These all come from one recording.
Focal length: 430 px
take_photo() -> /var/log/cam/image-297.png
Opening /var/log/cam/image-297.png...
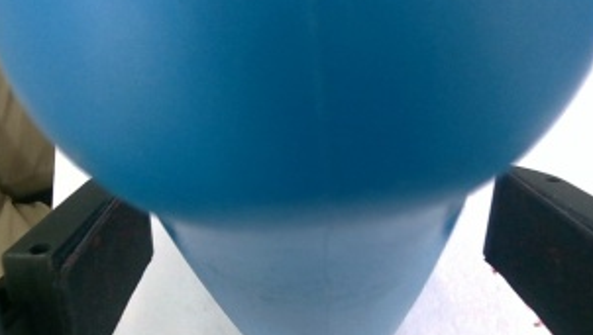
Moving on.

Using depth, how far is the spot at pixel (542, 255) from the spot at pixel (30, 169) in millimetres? 431 mm
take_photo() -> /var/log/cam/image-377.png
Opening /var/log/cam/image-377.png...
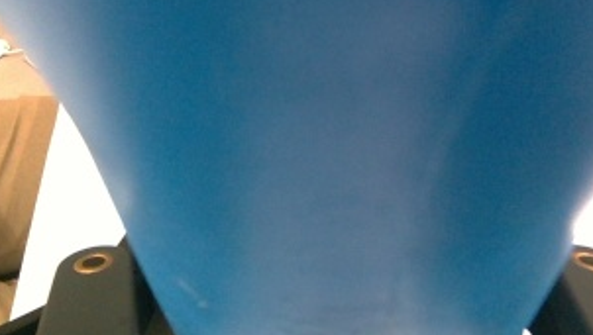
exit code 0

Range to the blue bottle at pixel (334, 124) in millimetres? 43 mm
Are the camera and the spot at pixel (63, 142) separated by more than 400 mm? no
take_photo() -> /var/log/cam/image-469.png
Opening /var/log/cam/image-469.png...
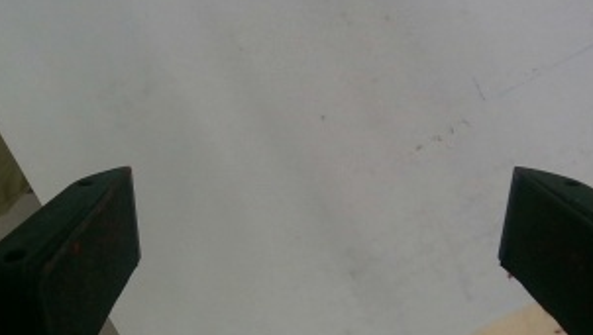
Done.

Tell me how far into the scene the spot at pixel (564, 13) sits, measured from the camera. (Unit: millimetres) 243 mm
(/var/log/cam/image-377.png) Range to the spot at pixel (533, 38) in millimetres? 39 mm
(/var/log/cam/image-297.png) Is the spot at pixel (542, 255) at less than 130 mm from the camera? yes
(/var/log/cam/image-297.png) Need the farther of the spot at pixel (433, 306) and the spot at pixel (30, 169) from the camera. the spot at pixel (30, 169)
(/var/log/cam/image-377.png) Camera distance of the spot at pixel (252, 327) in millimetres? 68 mm
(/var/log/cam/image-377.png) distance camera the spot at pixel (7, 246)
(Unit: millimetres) 363 mm
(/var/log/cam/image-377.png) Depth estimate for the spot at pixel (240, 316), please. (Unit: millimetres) 67 mm
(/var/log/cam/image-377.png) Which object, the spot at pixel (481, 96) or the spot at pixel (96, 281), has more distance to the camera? the spot at pixel (96, 281)
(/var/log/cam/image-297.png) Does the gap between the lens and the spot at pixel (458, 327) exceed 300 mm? no
